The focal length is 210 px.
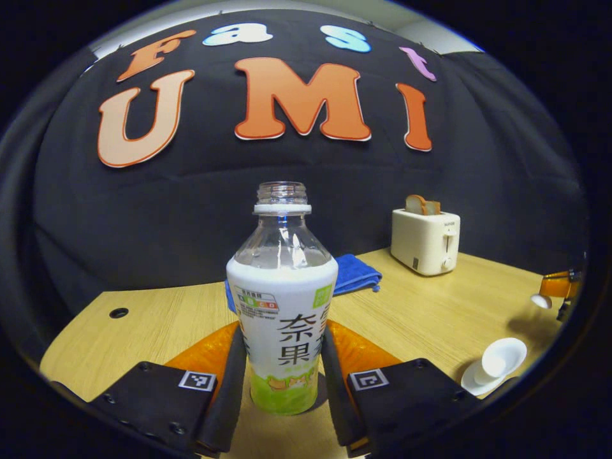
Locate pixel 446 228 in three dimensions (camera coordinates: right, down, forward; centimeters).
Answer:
(34.6, -0.5, 41.3)

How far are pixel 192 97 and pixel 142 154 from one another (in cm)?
21.1

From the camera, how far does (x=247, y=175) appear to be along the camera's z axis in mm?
462

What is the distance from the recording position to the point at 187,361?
69 millimetres

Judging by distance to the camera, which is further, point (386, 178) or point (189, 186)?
point (386, 178)

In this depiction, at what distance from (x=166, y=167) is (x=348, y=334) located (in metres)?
0.517

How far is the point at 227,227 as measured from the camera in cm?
48.1

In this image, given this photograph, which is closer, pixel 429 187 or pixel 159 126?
pixel 159 126

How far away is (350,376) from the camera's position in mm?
66

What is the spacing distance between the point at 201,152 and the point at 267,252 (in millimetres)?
447

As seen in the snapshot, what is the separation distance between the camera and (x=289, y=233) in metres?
0.100

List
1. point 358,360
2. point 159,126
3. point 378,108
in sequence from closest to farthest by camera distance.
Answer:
point 358,360, point 159,126, point 378,108

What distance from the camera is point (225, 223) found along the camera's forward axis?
47.6 centimetres

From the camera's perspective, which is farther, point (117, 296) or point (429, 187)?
point (429, 187)

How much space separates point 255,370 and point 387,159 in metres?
0.659

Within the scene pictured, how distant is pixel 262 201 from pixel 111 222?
1.808ft

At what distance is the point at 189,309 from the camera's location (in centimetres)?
37.3

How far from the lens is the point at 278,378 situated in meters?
0.099

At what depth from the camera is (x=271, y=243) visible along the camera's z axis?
96mm

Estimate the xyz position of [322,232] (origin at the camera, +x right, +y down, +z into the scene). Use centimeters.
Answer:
(4.6, 0.9, 57.1)

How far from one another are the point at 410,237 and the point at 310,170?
0.332 meters

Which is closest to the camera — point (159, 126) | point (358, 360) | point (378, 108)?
point (358, 360)

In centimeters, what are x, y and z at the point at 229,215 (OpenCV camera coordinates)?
(-18.6, -3.9, 47.5)
